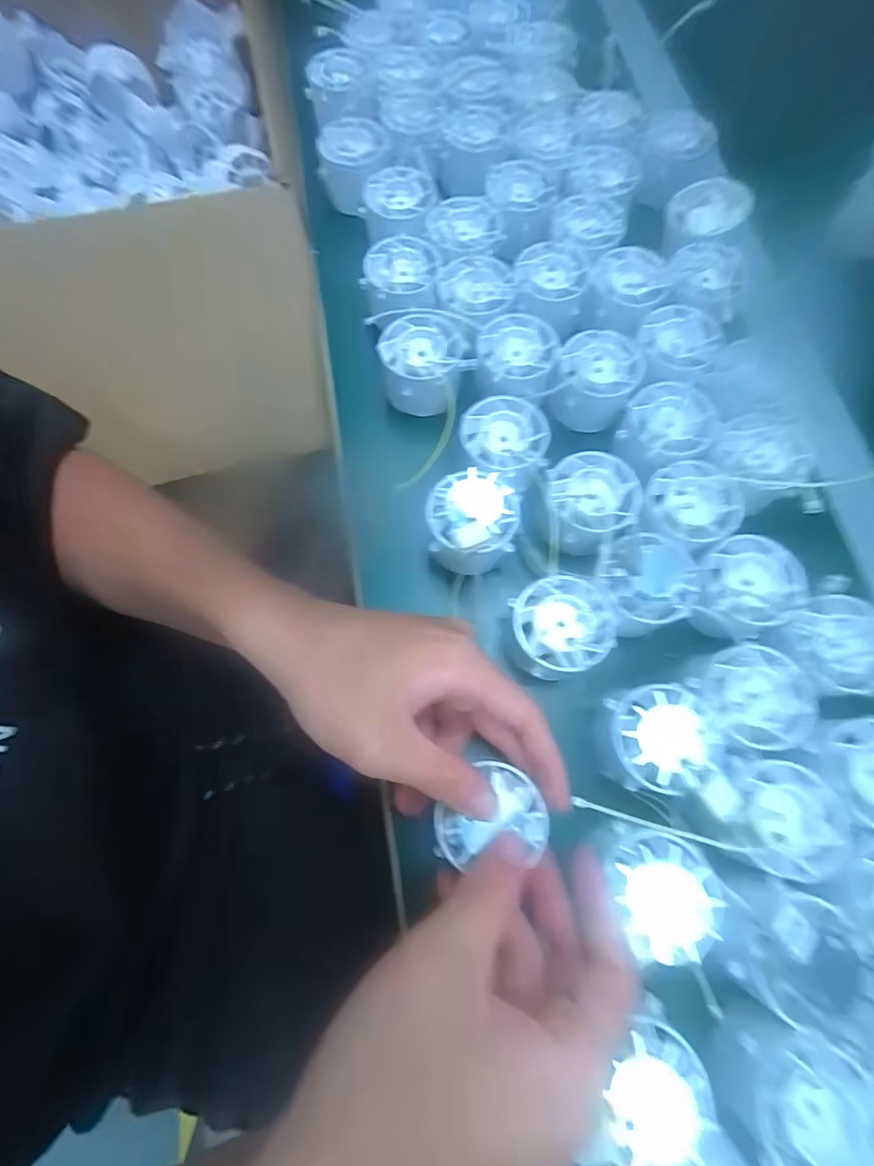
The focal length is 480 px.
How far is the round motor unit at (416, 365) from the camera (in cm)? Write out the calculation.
Endpoints: (422, 312), (422, 418)
Real span ≈ 6.7 cm
Apparent span = 418 − 312 = 106 px
Depth = focal length × real span / apparent span = 480 × 6.7 / 106 = 30.3 cm
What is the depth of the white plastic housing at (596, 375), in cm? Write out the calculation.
Endpoints: (595, 329), (595, 433)
Real span ≈ 6.5 cm
Apparent span = 433 − 329 = 104 px
Depth = focal length × real span / apparent span = 480 × 6.5 / 104 = 30.0 cm
